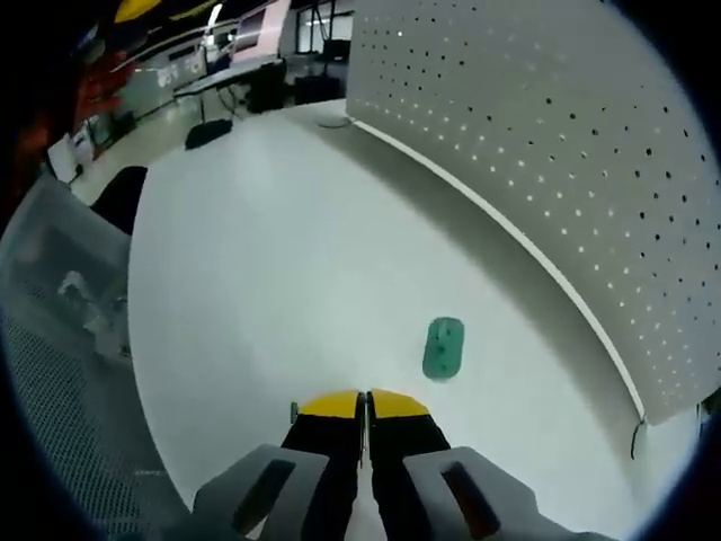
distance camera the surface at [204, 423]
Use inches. It's 4.1 inches away.
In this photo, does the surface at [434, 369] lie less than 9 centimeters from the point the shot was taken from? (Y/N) N
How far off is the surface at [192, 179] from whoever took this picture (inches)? 9.6 inches or so.
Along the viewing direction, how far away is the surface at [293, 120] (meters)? The camera is 0.367 meters from the surface at [293, 120].
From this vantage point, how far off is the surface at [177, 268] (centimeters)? 16.6 centimeters, roughly.
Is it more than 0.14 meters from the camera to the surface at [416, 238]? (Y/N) Y
